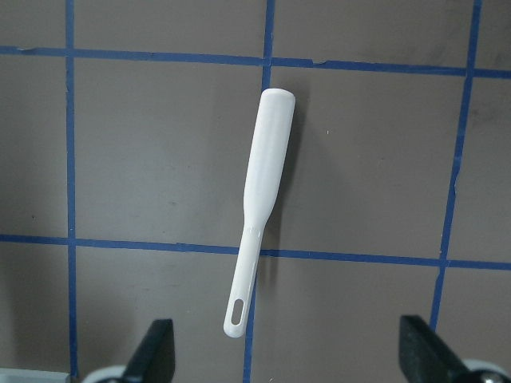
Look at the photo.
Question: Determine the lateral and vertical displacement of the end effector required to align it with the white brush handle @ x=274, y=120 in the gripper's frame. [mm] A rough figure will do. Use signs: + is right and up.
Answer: [6, 113]

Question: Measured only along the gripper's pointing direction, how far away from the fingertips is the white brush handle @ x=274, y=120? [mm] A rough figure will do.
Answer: 252

